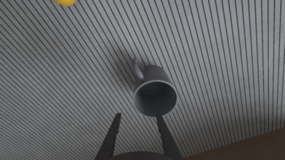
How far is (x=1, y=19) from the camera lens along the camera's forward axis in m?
0.22

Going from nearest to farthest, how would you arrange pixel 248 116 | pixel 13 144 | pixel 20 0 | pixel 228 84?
pixel 20 0 → pixel 228 84 → pixel 248 116 → pixel 13 144

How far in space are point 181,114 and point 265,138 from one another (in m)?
0.29

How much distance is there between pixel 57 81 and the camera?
27.4 cm

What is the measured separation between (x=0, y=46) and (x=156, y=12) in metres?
0.33

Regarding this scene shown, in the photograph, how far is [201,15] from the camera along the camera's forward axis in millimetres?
223

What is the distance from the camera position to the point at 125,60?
25.7cm

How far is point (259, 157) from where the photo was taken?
328 millimetres

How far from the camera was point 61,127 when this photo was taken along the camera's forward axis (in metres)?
0.34

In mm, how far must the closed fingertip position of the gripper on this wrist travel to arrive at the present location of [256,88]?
335

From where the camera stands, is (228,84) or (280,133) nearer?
(228,84)

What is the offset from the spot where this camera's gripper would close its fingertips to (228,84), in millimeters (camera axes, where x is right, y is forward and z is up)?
(223, 138, 34)

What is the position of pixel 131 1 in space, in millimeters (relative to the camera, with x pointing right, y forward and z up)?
(-19, 211, 144)

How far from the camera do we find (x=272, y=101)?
1.035 feet

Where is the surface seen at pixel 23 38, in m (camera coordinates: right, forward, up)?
(-0.241, 0.232, 0.084)

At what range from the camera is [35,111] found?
309 mm

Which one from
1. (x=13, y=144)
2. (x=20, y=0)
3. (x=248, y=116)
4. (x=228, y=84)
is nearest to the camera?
(x=20, y=0)

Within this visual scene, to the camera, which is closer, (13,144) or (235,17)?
(235,17)

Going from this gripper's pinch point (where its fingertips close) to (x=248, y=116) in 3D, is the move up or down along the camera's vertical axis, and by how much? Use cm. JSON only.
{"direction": "down", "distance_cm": 6.1}

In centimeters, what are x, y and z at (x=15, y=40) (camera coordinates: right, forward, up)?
(-25.8, 23.4, 8.0)

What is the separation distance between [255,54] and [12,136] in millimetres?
693

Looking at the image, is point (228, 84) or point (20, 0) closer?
point (20, 0)

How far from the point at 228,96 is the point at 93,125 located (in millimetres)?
385

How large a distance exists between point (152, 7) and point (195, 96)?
9.20 inches

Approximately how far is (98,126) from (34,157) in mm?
274

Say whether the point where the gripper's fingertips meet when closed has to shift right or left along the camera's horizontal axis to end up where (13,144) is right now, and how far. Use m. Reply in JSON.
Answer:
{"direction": "left", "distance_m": 0.401}

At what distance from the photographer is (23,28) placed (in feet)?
0.74
